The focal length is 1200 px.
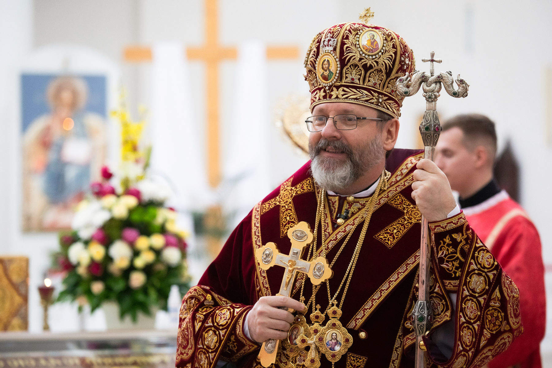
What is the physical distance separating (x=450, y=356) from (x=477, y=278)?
332 millimetres

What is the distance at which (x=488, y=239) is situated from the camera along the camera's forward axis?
6.40 m

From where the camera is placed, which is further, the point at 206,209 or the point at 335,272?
the point at 206,209

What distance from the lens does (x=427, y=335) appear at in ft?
13.1

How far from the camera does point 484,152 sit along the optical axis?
6.68 m

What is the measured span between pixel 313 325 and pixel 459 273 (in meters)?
0.64

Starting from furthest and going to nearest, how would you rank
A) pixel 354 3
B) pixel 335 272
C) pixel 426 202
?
pixel 354 3 → pixel 335 272 → pixel 426 202

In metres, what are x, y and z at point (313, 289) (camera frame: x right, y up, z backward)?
(0.14, -0.39, -4.37)

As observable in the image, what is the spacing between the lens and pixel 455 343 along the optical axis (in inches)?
149

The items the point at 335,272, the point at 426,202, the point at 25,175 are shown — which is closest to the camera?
the point at 426,202

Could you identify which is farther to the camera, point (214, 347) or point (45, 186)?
point (45, 186)

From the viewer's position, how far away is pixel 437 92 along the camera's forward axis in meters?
3.70

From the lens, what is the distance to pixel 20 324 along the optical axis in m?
7.50

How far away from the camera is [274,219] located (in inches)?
187

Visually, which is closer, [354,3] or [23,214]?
[23,214]

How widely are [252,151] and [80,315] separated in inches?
384

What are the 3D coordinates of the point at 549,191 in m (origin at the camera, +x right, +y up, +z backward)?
(3.16, -0.09, -13.90)

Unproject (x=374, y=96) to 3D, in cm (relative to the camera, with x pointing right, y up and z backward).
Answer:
(36, 32, -439)

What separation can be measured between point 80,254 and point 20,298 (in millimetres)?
764

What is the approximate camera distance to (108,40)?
1973cm

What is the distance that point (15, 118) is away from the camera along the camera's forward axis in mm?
15641

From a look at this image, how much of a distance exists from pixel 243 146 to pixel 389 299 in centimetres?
1405

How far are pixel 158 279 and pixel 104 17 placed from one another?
43.5 feet
